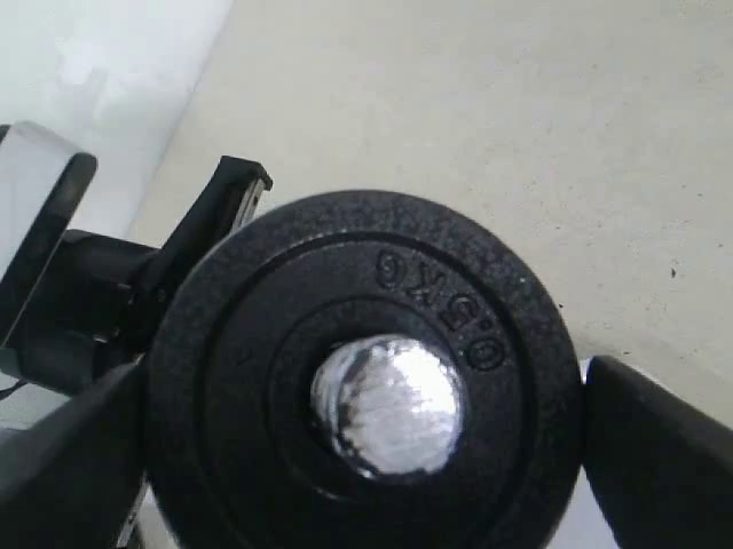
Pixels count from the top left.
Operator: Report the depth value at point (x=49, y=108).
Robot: 0.707 m
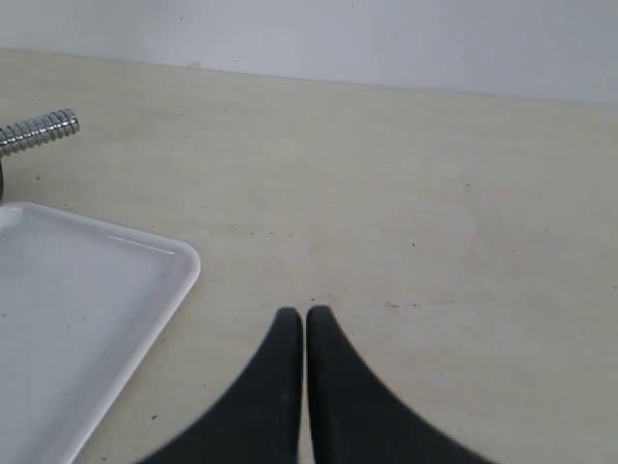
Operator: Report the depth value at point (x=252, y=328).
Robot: 0.328 m
